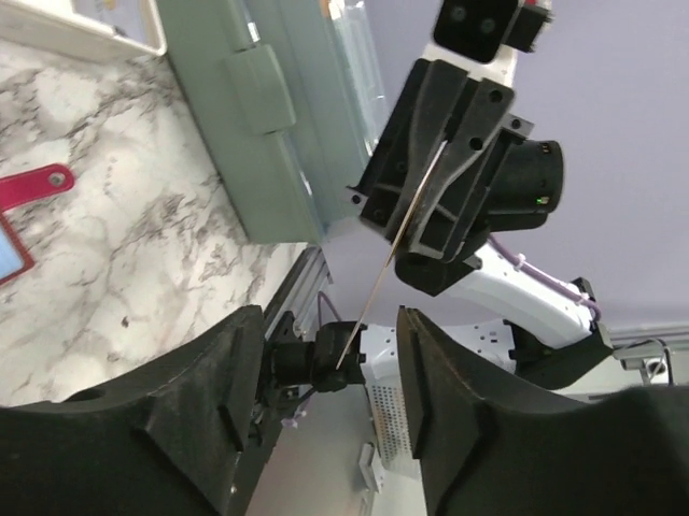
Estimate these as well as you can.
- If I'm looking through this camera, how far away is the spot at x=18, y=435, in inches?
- 1.7 inches
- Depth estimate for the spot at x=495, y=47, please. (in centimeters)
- 24.3 centimeters
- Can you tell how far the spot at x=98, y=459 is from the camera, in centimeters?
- 5.3 centimeters
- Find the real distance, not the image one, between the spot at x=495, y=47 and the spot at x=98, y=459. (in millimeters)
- 269 millimeters
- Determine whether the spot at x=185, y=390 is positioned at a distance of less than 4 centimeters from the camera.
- No
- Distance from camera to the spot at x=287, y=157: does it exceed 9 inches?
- Yes
